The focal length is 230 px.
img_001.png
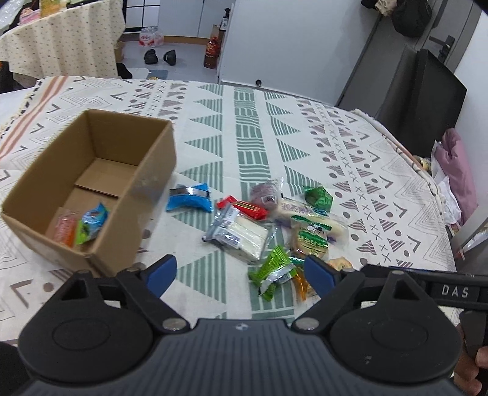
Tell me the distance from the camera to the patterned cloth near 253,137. In camera coordinates, the patterned cloth near 253,137 has a depth of 46 cm.
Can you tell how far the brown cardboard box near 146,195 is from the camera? The z-distance from the camera to the brown cardboard box near 146,195 is 24 cm.
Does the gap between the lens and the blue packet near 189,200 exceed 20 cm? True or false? true
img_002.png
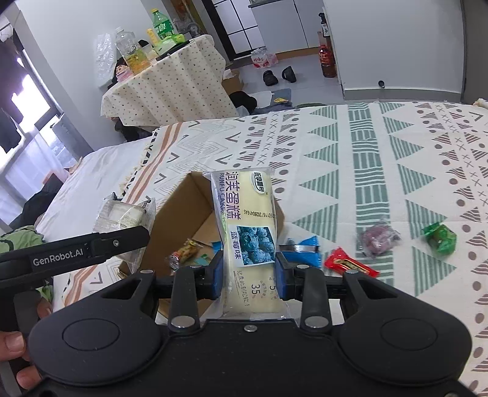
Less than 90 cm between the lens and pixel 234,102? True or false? false
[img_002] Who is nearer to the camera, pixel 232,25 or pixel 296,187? Out of pixel 232,25 and pixel 296,187, closest to the camera is pixel 296,187.
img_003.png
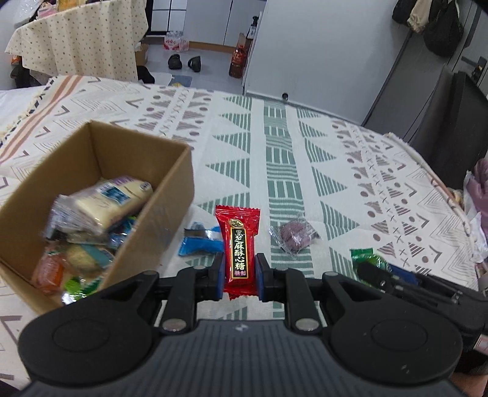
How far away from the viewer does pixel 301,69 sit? From the lens, pixel 301,69 is about 130 cm away.
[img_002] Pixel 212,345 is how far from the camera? Pixel 212,345 lies at roughly 5 cm from the camera.
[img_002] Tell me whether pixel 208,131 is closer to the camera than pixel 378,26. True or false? true
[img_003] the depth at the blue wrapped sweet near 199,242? The blue wrapped sweet near 199,242 appears at a camera distance of 25 cm.
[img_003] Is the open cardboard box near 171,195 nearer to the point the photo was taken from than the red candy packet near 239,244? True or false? false
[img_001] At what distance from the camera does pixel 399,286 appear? Along the camera's viewing axis, pixel 399,286 is 7 cm out.
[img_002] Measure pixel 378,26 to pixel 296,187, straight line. Between pixel 378,26 and pixel 296,187, the distance is 135 cm.
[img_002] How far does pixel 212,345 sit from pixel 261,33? The distance of pixel 261,33 from pixel 212,345 is about 289 cm.
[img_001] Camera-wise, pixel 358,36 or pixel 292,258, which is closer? Of pixel 358,36 and pixel 292,258, the one in front from the camera's view is pixel 292,258.
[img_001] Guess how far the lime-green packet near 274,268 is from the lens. The distance between the lens and the lime-green packet near 274,268 is 25 cm.
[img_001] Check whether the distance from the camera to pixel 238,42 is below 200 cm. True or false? true
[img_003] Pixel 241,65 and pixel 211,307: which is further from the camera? Of pixel 241,65 and pixel 211,307, the one with the larger depth is pixel 241,65.
